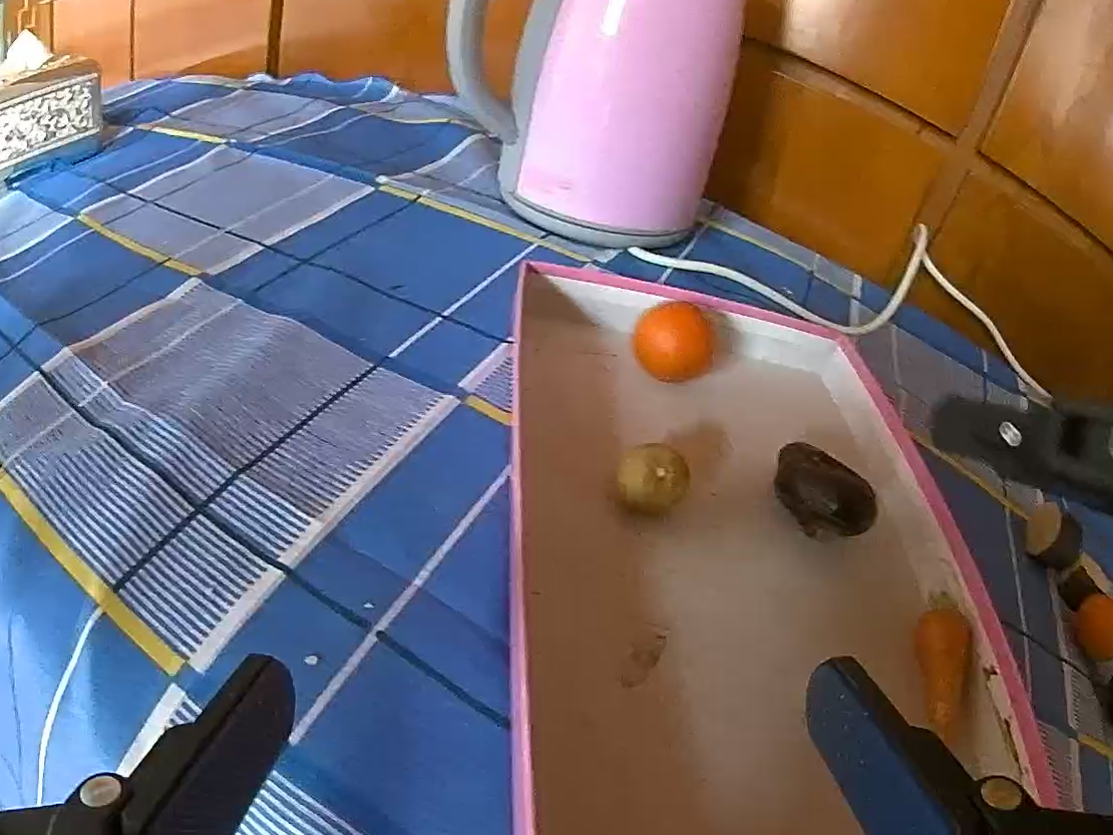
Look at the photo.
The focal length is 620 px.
(1) Which has the larger depth value, the small orange @ column 673, row 341 or the blue checked cloth?
Solution: The small orange is farther.
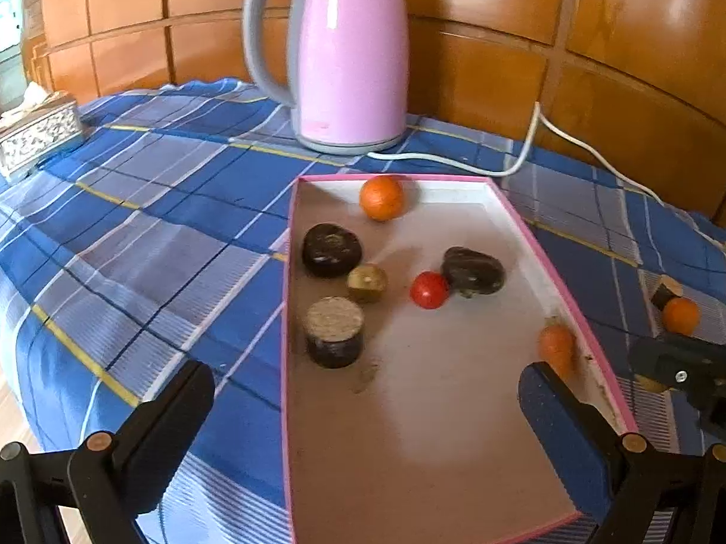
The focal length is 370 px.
(2) Which has the larger depth value, the tomato @ column 429, row 292 or the pink-rimmed tray?
Solution: The tomato is farther.
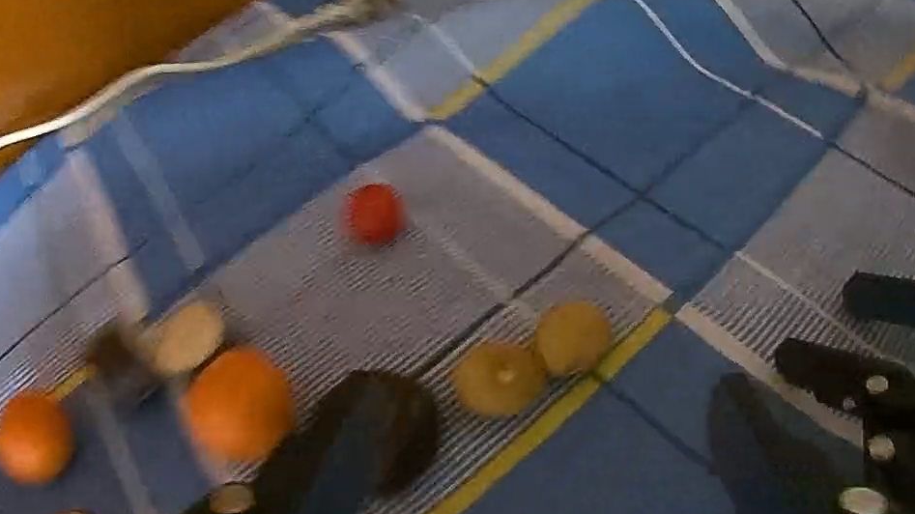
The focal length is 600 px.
(3) Which has the larger depth value, the small red fruit @ column 375, row 214 or the tan round fruit @ column 499, row 379?
Solution: The small red fruit is farther.
